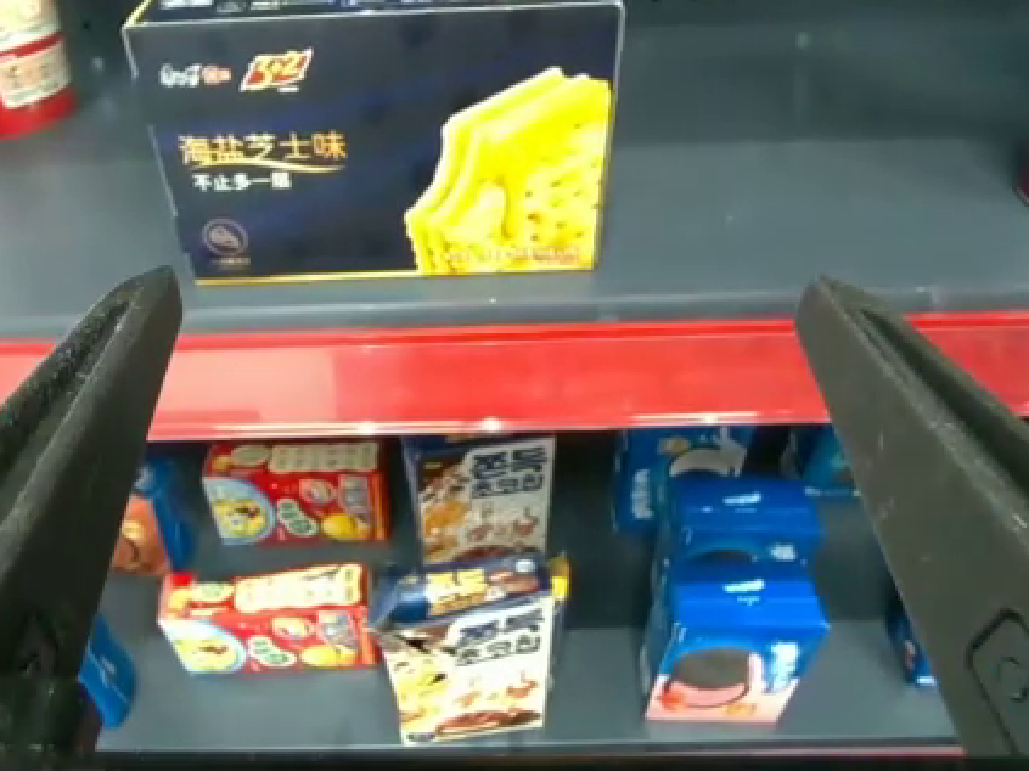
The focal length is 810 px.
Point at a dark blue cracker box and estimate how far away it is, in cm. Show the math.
Position in the image: (375, 127)
Edge pixels: (153, 138), (610, 121)
Size in the image = √((610 − 153)² + (138 − 121)²) = 457 px
Physical size ≈ 15.6 cm
Depth = focal length × physical size ÷ size in the image = 810 × 15.6 ÷ 457 = 27.6 cm
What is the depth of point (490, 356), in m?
0.299
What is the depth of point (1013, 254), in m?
0.313
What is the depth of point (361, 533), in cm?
69.4
